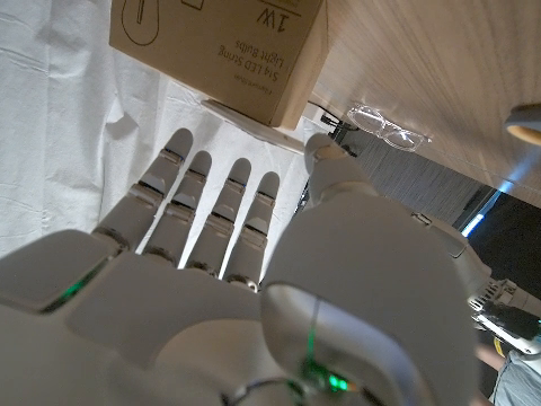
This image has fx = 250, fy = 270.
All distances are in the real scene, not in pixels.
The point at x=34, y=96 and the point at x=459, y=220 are 2037 mm apart.
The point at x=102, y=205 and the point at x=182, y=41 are 548 mm apart.
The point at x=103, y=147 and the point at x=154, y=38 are 441 mm apart.
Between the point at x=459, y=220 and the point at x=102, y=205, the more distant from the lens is the point at x=459, y=220.
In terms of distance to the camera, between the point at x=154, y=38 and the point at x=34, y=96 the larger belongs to the point at x=34, y=96.
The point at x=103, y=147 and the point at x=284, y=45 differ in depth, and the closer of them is the point at x=284, y=45.
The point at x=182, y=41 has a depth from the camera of 178 mm.
